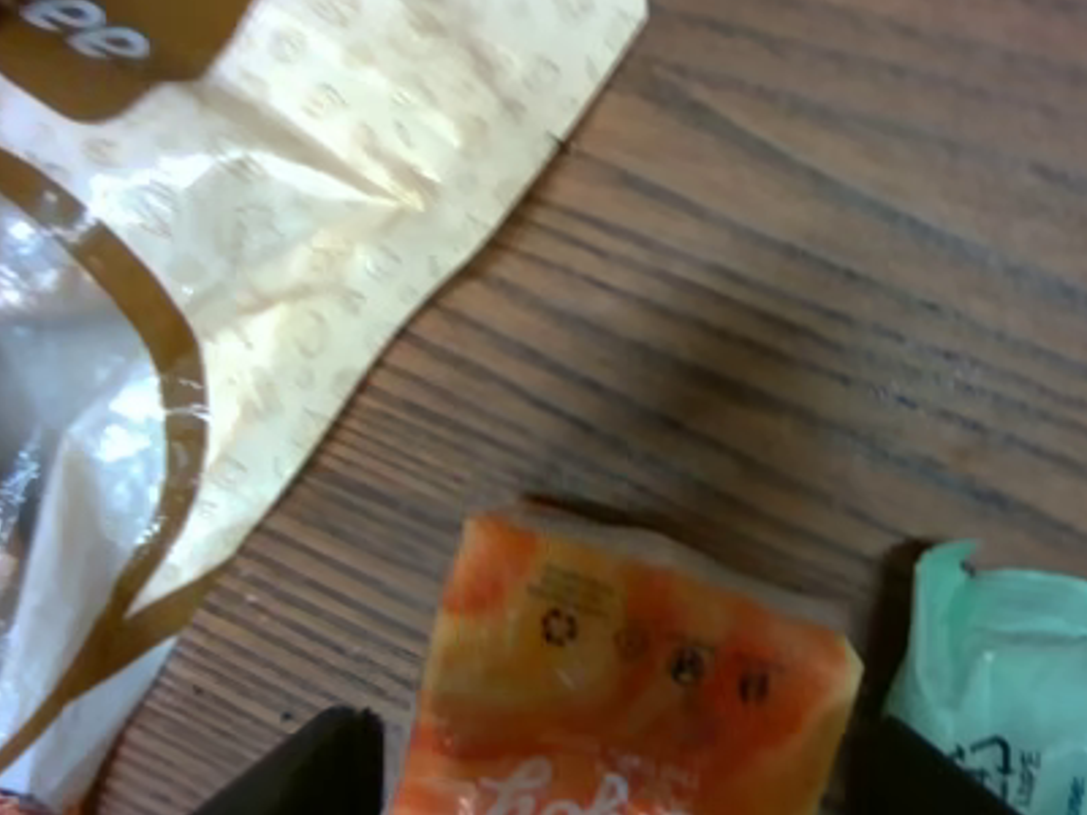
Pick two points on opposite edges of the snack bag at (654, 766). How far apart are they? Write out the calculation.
True size ≈ 4.9 cm
Edges: (420, 707), (815, 808)
Apparent size = √((815 − 420)² + (808 − 707)²) = 408 px
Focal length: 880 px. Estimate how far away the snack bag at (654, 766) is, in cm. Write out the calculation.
Distance from the camera = focal length × true size ÷ apparent size = 880 × 4.9 ÷ 408 = 10.6 cm
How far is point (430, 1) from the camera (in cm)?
12.3
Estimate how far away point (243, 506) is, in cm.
13.4
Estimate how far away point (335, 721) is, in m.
0.088
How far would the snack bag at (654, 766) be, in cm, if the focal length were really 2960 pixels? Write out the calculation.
Distance from the camera = focal length × true size ÷ apparent size = 2960 × 4.9 ÷ 408 = 35.5 cm
